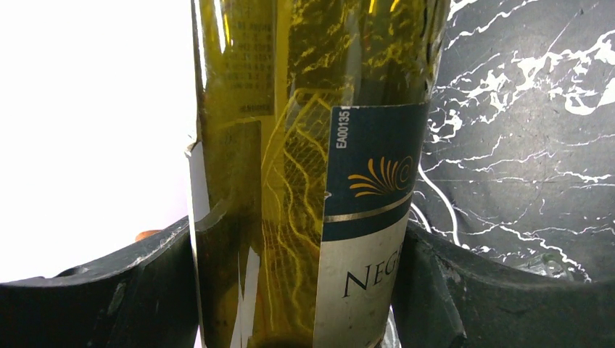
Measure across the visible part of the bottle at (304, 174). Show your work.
Actual span ≈ 5.7 cm
Opposite edges: (191, 174), (415, 174)
Span in the image = 415 - 191 = 224 px
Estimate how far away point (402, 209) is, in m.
0.085
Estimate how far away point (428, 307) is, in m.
0.093
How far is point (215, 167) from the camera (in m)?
0.073
